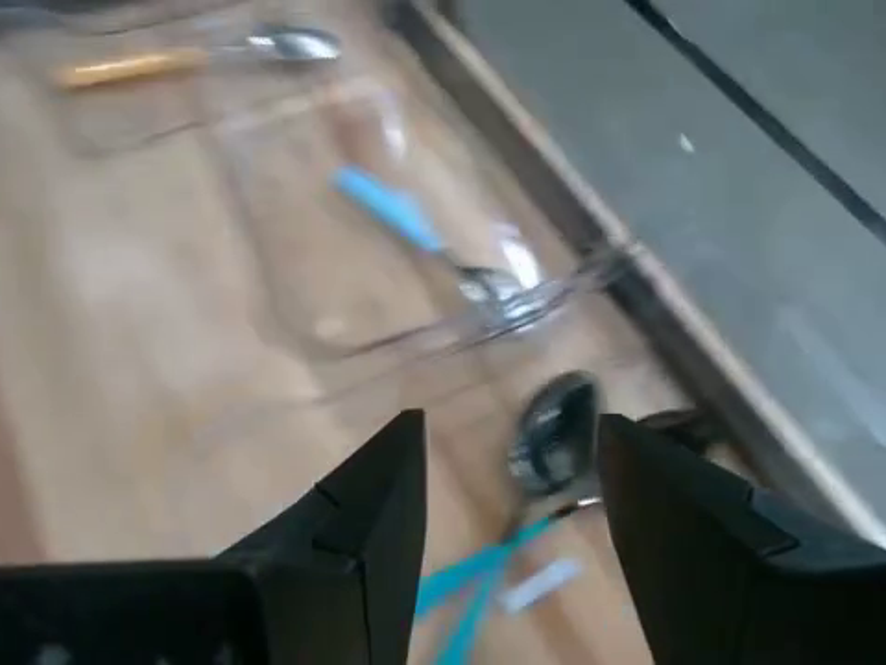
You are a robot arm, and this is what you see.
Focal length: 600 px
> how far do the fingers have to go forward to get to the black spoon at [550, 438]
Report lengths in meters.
0.18 meters
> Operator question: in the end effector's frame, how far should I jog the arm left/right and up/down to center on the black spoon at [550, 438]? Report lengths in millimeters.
right by 31 millimeters, down by 108 millimeters
